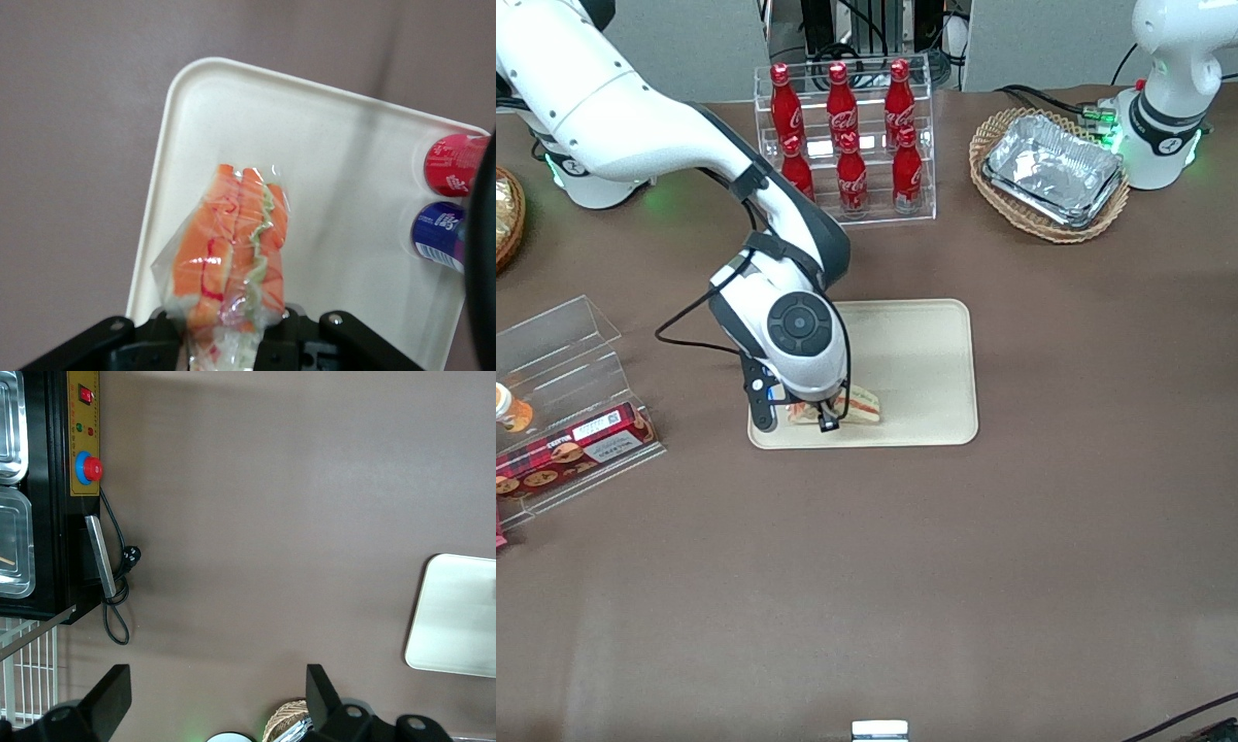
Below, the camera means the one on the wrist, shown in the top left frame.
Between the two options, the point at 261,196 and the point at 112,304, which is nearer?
the point at 261,196

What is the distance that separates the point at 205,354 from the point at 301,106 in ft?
0.574

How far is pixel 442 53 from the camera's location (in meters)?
0.234

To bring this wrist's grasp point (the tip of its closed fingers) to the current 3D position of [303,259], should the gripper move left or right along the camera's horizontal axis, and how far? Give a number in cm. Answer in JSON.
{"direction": "right", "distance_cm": 5.1}

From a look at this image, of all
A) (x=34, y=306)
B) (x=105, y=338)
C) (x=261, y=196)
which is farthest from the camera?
(x=34, y=306)

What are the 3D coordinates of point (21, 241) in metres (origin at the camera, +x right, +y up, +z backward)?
(-0.165, -0.040, -0.212)

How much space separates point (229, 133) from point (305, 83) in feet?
0.217

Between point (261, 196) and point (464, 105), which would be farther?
point (464, 105)

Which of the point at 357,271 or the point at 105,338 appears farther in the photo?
the point at 357,271

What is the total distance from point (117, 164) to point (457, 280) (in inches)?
11.55

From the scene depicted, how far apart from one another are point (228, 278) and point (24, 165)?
7.24 inches

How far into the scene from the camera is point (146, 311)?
22.7 cm

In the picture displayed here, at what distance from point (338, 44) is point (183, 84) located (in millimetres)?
119

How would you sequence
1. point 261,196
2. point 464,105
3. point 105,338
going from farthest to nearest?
1. point 464,105
2. point 261,196
3. point 105,338

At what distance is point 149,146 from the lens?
215 millimetres

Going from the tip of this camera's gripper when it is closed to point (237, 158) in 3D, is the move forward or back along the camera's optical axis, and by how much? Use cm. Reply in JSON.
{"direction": "forward", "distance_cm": 6.6}

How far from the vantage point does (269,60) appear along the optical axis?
21.8 centimetres

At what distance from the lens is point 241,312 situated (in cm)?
10.6

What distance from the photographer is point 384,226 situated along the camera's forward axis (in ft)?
0.796

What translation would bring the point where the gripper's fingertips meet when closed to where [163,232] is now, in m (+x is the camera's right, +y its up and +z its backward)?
(-0.055, 0.019, -0.065)

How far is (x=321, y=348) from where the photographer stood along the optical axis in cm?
9.8

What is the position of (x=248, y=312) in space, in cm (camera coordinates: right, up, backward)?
(-0.1, -4.6, -10.7)

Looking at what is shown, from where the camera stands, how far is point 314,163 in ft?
0.751

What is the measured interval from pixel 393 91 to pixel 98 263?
261mm

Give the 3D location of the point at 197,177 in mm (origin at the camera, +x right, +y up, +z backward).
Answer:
(-40, 6, -219)

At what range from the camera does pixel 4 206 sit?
208mm

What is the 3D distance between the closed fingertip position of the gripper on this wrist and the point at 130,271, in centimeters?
10.8
